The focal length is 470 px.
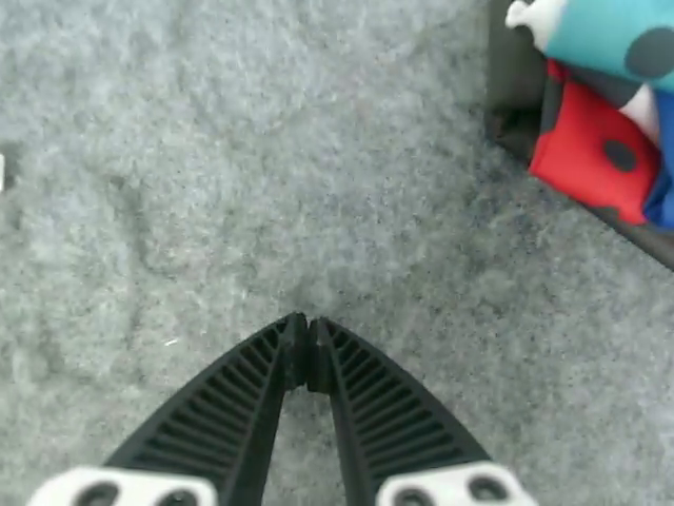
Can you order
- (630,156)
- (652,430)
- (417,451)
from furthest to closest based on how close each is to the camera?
(652,430), (630,156), (417,451)

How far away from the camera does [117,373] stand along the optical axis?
0.143 meters

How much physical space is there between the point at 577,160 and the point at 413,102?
0.056 meters

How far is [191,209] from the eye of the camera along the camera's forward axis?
0.147 metres

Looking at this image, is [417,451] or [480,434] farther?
[480,434]

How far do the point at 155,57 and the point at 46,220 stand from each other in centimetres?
6.1

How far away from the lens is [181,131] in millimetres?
149

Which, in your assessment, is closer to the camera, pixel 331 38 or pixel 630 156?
pixel 630 156

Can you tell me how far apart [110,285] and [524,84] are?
133mm

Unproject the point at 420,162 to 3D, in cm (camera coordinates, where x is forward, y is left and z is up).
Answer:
(14.9, -2.3, 2.8)

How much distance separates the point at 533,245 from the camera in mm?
147

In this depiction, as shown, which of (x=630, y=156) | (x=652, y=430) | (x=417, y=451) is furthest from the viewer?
(x=652, y=430)

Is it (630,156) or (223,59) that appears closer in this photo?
(630,156)

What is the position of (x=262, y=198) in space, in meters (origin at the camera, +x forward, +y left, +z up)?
(0.147, 0.026, 0.017)

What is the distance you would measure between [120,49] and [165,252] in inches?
2.63

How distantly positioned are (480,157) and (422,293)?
0.152 feet

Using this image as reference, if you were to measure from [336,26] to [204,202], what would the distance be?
70mm

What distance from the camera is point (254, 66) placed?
0.494 feet

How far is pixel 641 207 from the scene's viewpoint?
0.113 meters

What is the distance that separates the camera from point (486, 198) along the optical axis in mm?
148

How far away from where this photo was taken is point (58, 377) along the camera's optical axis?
0.466 ft

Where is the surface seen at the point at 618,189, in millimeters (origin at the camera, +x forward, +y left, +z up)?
(114, -65, 15)

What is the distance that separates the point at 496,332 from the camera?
144 mm
